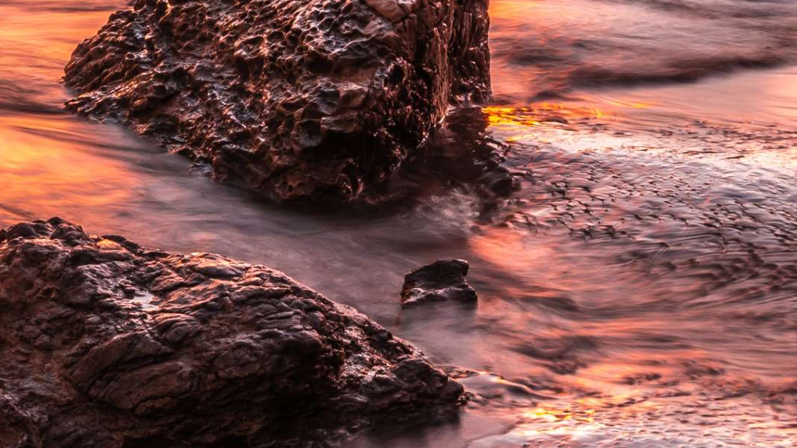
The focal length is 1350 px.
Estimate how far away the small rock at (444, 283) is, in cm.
510.2
